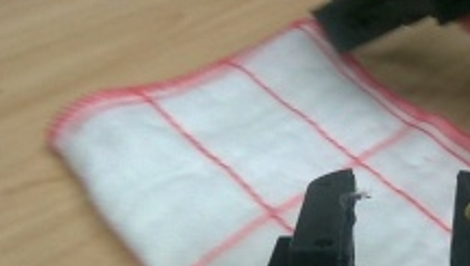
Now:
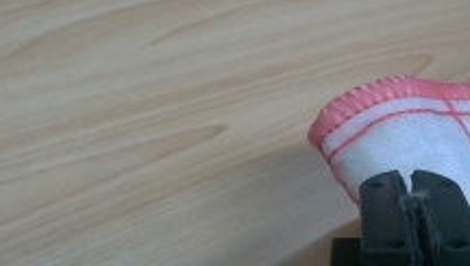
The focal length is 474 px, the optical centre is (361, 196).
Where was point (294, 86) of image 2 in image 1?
[62, 53]
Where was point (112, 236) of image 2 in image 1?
out of view
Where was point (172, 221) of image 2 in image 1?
out of view
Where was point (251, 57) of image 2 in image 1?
[22, 41]
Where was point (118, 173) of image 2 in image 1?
out of view
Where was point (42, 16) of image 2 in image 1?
out of view
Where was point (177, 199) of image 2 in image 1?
out of view
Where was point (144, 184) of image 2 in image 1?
out of view
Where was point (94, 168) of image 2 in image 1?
out of view
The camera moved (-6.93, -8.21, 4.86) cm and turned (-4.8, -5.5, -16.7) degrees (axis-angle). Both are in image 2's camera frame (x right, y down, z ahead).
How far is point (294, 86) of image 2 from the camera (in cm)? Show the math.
In image 1: (62, 53)
Lens distortion: small
Corrected for the turn = (62, 53) rotated by (4.8, 5.5, 16.7) degrees = (170, -56)
Shift in y = -56 − 86 = -142 px
Pixels from centre = -56 − 196 = -252 px
Depth = (focal length × move down − pixels from centre × move ahead) / shift = (474 × (-8.21) − (-252) × 4.86) / (-142) = (-3891.54 − (-1224.72)) / (-142) = -2666.82 / (-142) = 18.8 cm
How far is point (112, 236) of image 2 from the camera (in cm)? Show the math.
In image 1: out of view, so can't triangulate
Estimated depth ≈ 13.8 cm
